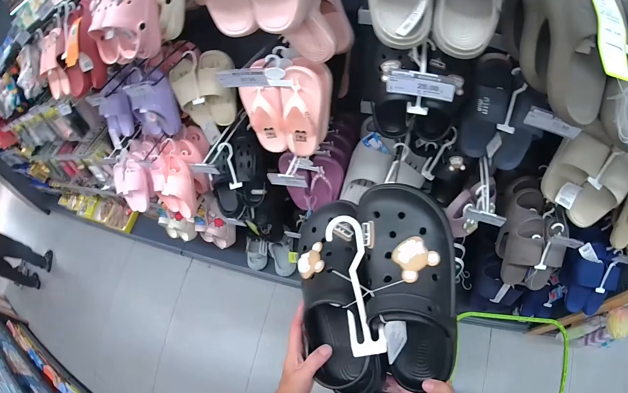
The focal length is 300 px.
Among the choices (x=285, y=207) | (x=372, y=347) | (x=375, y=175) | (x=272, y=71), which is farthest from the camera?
(x=285, y=207)

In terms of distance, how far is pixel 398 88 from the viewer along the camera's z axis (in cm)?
42.0

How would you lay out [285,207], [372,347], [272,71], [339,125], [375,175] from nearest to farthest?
[372,347] < [272,71] < [375,175] < [339,125] < [285,207]

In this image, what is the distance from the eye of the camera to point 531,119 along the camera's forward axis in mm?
371

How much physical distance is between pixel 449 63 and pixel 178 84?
748mm

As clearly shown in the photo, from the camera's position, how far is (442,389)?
0.297m

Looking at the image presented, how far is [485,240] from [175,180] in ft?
3.818

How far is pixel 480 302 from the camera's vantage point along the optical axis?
3.582 ft

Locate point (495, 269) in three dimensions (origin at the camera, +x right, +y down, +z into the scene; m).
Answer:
(0.673, 0.257, 0.933)

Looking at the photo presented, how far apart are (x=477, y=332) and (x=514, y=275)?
0.755m

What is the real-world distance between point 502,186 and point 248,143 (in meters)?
0.861

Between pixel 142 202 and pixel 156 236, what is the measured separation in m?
0.818

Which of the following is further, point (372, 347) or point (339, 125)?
point (339, 125)

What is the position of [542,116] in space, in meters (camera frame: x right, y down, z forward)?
(0.344, -0.143, 0.350)

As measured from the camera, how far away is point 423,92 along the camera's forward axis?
41.5cm

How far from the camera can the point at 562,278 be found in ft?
2.351

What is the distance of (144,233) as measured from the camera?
185.4 cm

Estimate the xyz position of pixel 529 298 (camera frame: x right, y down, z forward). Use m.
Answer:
(0.924, 0.412, 0.971)

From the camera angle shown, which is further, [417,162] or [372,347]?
[417,162]

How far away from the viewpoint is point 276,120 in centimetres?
69.4

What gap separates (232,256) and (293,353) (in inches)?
49.96

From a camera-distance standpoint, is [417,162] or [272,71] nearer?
[272,71]

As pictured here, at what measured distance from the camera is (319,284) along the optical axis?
0.363 metres
